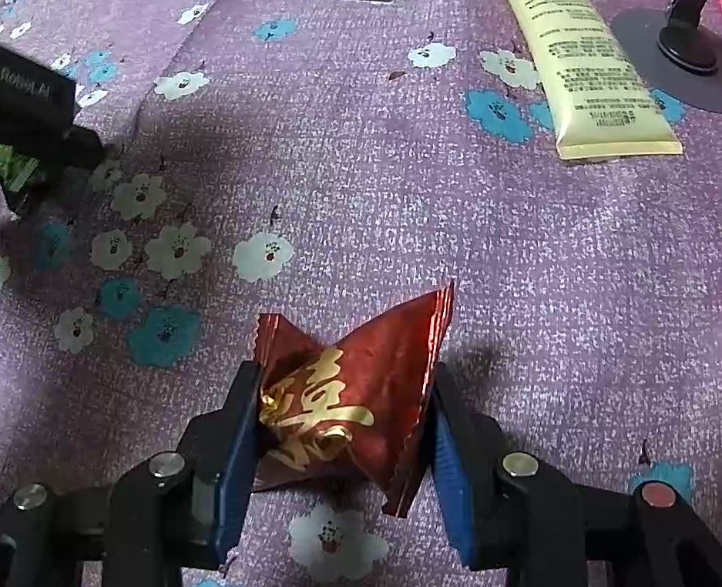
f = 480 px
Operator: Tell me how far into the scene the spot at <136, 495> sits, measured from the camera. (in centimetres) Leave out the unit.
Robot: 6.9
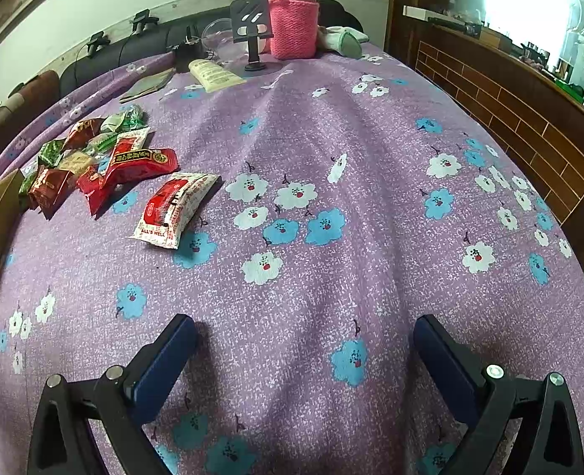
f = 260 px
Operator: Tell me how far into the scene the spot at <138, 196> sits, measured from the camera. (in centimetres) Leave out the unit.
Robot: 16.8
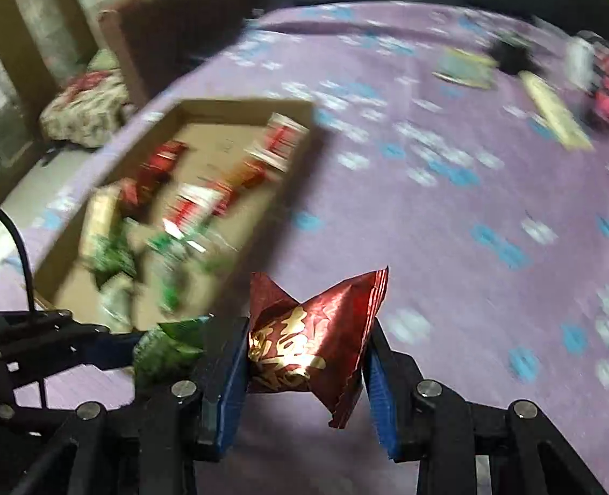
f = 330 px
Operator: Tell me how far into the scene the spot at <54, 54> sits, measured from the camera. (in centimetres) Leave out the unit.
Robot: 198.9
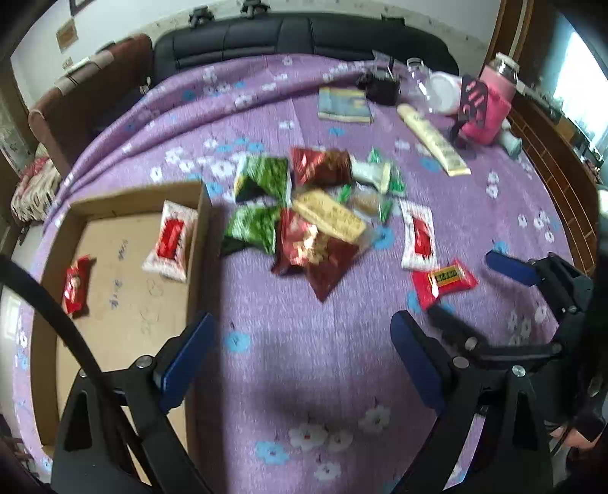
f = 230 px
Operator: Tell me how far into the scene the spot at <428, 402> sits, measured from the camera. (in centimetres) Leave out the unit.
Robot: 6.3
